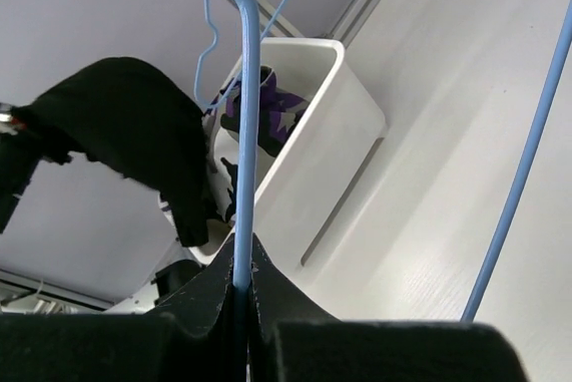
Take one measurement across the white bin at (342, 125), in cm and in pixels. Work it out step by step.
Actual size: about 27.5 cm
Edges: (317, 234), (325, 41)
Size in the image = sqrt((325 - 317)^2 + (234 - 41)^2) = 193 px
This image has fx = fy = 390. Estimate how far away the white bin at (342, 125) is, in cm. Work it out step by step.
Depth = focal length * actual size / size in the image = 390 * 27.5 / 193 = 55.6 cm
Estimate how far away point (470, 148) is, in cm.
49.5
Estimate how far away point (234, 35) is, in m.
0.785
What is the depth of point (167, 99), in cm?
56.6
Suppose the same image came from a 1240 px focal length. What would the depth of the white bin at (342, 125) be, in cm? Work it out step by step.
Depth = focal length * actual size / size in the image = 1240 * 27.5 / 193 = 176.7 cm
